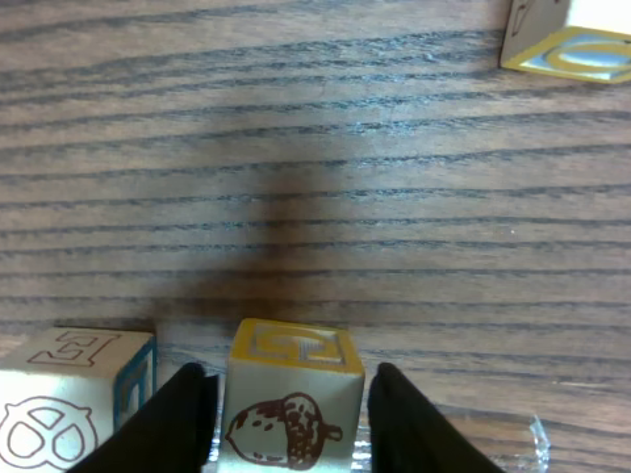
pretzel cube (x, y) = (x=54, y=410)
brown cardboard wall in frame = 0
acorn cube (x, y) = (x=293, y=418)
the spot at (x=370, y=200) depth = 12 cm
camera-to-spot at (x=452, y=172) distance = 12 cm
